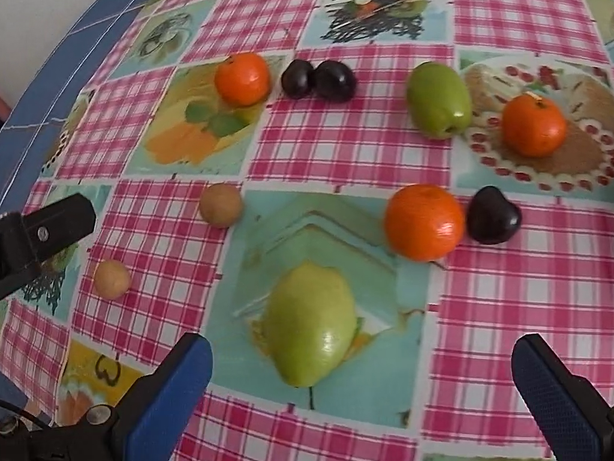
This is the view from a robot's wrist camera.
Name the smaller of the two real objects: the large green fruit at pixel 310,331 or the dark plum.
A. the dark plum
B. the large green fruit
A.

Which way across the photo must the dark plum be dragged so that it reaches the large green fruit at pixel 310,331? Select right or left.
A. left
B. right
A.

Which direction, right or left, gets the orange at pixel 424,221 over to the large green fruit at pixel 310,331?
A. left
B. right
A.

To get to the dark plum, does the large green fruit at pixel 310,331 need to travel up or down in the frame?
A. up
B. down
A.

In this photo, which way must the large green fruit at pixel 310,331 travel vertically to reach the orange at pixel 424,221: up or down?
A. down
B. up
B.

